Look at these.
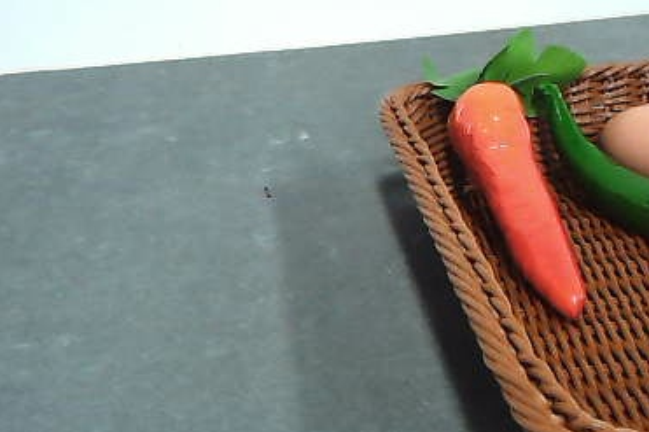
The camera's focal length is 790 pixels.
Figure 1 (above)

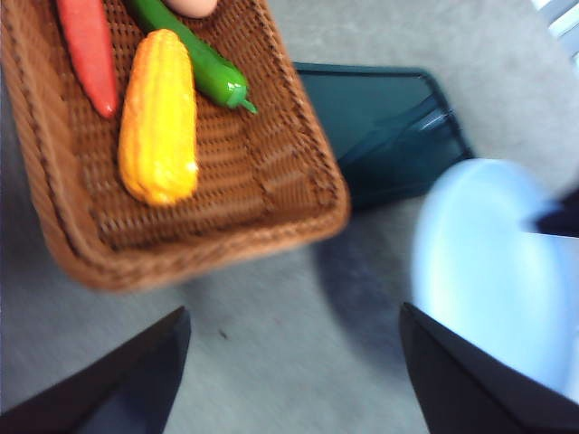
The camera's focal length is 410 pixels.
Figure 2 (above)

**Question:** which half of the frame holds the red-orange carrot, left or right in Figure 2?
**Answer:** left

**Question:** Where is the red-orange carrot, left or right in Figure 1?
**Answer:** right

